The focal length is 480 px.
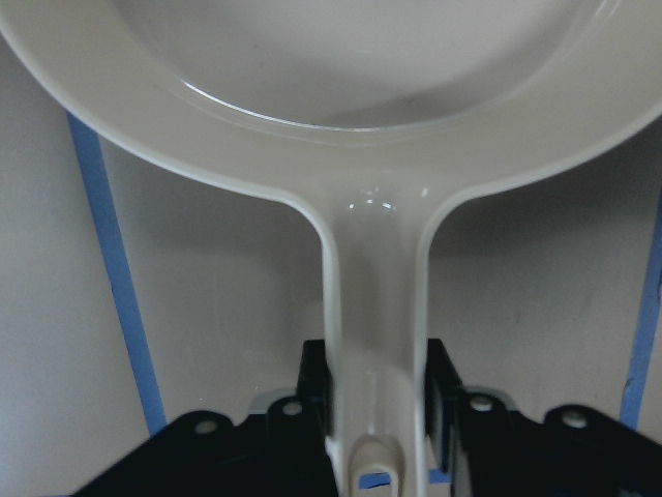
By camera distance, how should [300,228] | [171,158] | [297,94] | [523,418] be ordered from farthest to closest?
[300,228]
[297,94]
[171,158]
[523,418]

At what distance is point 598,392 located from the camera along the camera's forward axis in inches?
9.60

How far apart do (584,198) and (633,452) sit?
0.456ft

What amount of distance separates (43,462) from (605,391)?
288 mm

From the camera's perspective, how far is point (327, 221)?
14.5cm

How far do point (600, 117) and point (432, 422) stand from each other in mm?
102

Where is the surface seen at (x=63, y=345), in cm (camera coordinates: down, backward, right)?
(4.5, -22.3, -12.7)

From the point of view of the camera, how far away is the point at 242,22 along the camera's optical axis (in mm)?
175

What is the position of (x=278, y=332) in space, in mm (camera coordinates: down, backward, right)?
(40, -225, -28)

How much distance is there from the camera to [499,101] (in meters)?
0.187

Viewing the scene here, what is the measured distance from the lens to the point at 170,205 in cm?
20.1

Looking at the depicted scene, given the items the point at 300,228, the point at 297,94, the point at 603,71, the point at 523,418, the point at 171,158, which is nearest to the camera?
the point at 523,418

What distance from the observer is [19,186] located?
19.6cm

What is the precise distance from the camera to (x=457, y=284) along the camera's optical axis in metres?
0.219

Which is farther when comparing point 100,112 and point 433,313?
point 433,313

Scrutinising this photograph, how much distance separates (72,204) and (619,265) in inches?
9.42

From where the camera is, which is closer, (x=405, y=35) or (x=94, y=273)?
(x=405, y=35)

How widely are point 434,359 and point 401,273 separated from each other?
1.08 inches

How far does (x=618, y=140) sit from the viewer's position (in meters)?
0.135

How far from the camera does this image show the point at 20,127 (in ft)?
0.618

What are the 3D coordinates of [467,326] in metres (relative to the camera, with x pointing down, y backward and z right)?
(0.037, -0.227, 0.060)

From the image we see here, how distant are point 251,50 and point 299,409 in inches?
5.21

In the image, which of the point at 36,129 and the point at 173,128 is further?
the point at 36,129
